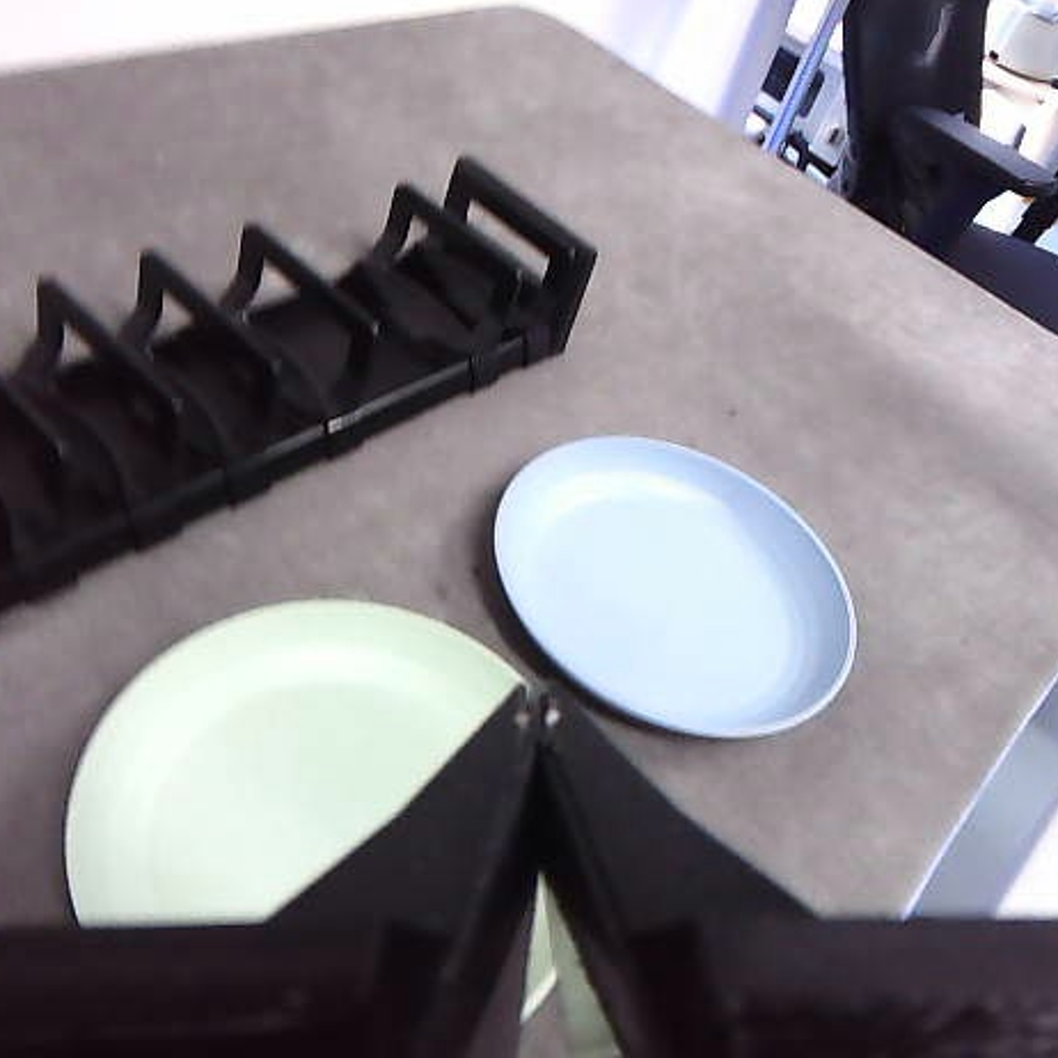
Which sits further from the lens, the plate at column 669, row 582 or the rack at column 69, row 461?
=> the plate
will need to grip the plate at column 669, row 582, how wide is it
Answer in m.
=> 0.200m
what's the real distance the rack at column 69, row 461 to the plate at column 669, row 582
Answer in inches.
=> 12.0in
